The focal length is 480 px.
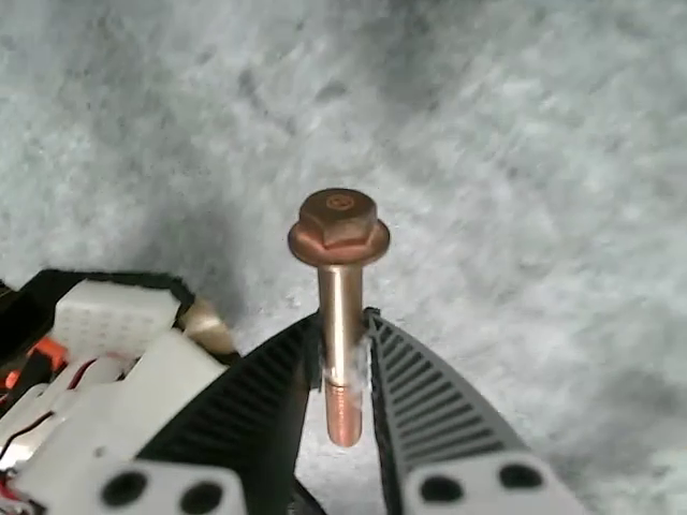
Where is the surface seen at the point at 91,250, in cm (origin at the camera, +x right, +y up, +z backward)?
(-11.6, 0.3, -22.4)

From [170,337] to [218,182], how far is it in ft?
0.291

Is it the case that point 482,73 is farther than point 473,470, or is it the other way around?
point 482,73

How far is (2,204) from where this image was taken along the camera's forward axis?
221 millimetres

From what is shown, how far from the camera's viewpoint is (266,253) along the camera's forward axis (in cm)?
19.9

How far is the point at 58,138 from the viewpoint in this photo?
191 millimetres

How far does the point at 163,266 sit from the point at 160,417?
6.5 centimetres

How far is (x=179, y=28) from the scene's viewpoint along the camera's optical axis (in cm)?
15.4

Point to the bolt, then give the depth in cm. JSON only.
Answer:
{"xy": [340, 311], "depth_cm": 11.5}

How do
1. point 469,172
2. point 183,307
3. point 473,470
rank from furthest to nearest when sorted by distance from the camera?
point 183,307 → point 469,172 → point 473,470

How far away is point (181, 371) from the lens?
224 mm

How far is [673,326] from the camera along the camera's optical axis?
0.171 metres

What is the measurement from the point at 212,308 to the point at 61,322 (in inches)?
3.03

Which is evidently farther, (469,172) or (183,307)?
(183,307)

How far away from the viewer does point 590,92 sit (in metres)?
0.135

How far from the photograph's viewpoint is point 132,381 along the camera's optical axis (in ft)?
0.712

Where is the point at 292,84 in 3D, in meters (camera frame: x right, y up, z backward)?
(-0.016, 0.055, -0.155)

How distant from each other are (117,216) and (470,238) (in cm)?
14.6
